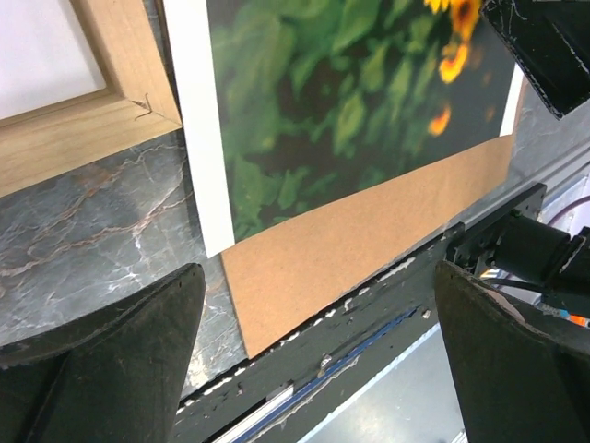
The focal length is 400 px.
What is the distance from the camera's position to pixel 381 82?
0.719ft

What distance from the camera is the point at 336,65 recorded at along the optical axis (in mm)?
195

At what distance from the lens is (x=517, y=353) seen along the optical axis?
82 mm

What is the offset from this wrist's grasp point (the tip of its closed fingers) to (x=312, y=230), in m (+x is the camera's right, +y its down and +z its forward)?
(0.002, -0.014, 0.084)

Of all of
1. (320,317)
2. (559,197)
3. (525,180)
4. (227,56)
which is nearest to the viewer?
(227,56)

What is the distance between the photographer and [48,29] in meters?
0.121

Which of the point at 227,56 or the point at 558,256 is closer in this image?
the point at 227,56

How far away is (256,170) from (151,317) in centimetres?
9.9

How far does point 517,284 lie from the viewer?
39.8 cm

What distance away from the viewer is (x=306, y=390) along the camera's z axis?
298 millimetres

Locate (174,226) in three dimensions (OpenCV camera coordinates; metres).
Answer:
(-0.052, 0.002, 0.176)

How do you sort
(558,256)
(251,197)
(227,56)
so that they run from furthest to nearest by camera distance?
(558,256) → (251,197) → (227,56)

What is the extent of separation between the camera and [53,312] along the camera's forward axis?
0.518 ft

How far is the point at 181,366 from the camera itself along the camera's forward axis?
126 mm

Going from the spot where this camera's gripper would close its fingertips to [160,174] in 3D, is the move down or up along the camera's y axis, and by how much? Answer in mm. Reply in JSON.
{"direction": "up", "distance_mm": 38}

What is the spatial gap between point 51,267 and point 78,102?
0.062 m

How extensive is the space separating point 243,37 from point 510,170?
332 mm

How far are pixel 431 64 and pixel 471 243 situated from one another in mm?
198

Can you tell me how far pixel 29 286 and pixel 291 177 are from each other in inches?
4.67

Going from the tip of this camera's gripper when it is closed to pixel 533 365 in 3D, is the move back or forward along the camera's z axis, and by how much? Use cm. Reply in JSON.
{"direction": "back", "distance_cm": 7.4}

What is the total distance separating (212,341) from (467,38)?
246 mm

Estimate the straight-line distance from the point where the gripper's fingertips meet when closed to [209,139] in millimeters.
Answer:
71

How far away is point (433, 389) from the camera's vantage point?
49.8 centimetres

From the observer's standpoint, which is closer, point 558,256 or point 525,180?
point 558,256

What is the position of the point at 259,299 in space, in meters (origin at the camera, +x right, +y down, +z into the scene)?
(-0.019, 0.044, 0.226)

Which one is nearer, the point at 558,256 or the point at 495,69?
the point at 495,69

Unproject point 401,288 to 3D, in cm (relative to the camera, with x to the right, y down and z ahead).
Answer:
(9.1, 5.7, 33.4)
